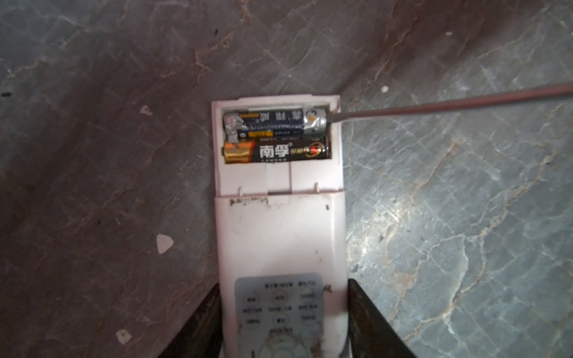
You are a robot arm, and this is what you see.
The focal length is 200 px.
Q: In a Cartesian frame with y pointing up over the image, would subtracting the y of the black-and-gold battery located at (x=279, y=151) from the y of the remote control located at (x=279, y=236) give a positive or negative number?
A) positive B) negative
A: B)
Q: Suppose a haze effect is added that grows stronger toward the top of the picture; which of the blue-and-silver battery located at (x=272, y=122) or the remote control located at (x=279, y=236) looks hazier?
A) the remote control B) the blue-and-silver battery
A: B)
